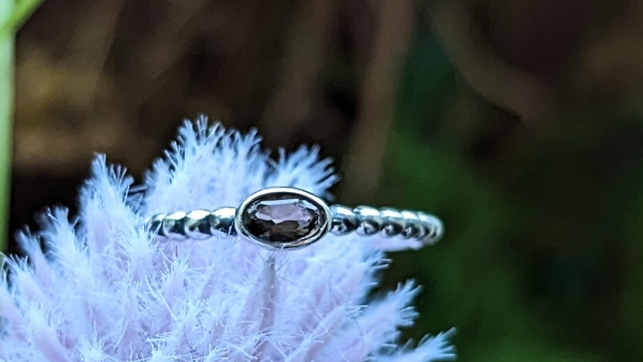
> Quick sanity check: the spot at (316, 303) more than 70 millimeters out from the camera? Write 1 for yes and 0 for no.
1
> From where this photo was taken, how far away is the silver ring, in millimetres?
Its depth is about 82 millimeters.
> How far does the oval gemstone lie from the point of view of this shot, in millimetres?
It's about 82 millimeters away.
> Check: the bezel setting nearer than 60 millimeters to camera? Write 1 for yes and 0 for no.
0
